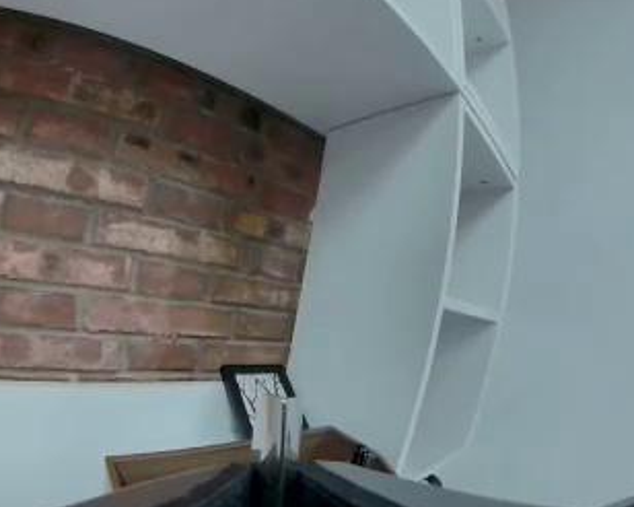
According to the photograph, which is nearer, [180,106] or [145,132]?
[145,132]

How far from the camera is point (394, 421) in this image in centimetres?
33.0

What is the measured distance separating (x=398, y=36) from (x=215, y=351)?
494 mm

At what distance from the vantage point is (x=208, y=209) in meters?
0.469

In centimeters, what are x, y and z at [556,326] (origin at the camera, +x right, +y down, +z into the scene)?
(42.1, 10.8, 47.7)

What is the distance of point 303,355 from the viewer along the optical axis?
1.503 ft

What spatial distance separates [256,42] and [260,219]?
0.278m

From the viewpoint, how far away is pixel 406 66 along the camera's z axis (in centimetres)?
34.8

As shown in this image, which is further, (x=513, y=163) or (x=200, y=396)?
(x=513, y=163)

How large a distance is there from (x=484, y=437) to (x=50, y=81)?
0.889 metres

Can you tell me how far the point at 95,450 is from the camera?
0.261 meters

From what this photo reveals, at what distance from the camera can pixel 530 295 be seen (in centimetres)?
51.8

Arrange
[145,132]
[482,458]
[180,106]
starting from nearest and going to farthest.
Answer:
[145,132] → [180,106] → [482,458]

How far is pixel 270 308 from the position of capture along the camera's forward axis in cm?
55.5

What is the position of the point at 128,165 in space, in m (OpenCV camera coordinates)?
(-0.253, -0.130, 0.383)

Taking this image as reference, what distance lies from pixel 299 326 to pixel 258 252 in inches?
5.88

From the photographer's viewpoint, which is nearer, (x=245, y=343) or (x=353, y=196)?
(x=353, y=196)

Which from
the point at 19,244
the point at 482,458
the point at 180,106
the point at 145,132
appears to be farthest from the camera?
the point at 482,458

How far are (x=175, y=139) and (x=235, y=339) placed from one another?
0.335 metres

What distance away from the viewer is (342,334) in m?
0.417

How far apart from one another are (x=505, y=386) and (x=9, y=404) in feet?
2.440

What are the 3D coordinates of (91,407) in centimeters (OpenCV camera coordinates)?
(-26.4, 17.4, 27.7)

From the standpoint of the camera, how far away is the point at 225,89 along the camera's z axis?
484 mm
